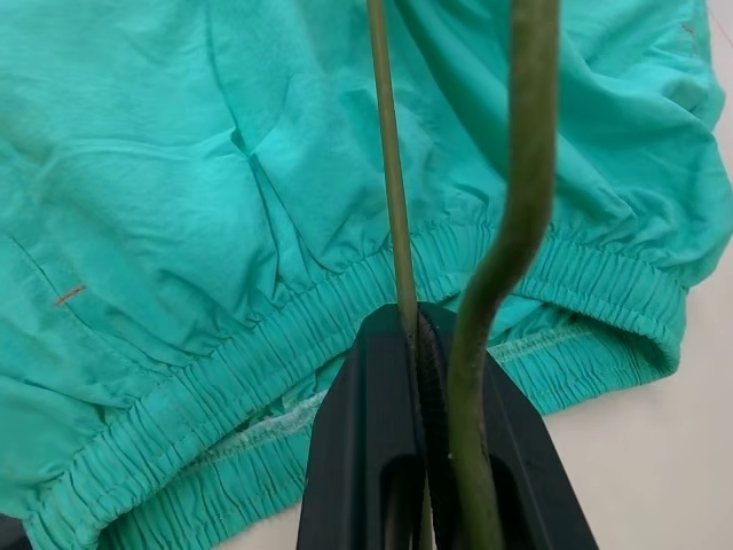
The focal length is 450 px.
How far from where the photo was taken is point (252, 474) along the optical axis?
11.2 centimetres

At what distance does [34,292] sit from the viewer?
0.110m

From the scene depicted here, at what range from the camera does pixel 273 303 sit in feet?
0.371

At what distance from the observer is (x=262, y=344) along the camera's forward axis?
0.112m

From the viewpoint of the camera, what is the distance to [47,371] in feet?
0.349

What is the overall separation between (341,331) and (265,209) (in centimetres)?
3.7

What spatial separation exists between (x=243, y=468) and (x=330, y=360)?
34 millimetres

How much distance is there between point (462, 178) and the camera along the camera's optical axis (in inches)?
5.21

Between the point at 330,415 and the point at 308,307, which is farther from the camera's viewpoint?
the point at 308,307

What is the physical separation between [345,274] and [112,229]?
5.7 cm

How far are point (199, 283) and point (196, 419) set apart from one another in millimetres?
33

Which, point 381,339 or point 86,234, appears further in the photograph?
point 86,234

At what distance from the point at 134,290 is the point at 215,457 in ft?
0.150

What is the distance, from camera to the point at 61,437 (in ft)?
0.340

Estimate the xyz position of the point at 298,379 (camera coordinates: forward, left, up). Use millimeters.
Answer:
(115, 16, -27)

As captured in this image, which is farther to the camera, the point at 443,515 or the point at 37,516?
the point at 37,516

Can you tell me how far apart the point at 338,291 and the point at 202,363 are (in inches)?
1.48

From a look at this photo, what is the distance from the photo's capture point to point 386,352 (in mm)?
75

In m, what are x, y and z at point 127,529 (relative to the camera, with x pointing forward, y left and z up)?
(0.108, 0.056, -0.061)

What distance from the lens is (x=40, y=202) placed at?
112 millimetres

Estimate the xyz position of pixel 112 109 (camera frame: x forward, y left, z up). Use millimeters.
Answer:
(120, 67, 44)
